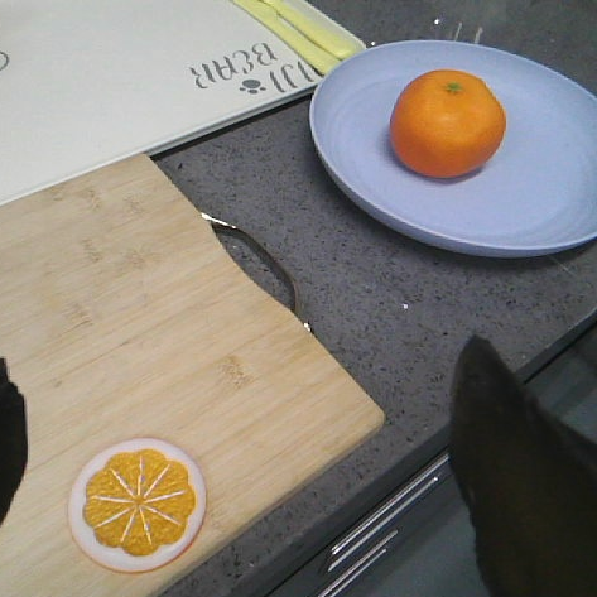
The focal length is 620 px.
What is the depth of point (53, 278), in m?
0.345
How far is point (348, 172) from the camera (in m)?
0.428
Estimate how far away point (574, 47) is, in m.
0.571
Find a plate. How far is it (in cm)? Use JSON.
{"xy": [563, 177], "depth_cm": 44.7}
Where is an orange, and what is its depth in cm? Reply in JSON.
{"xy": [448, 119], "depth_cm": 39.5}
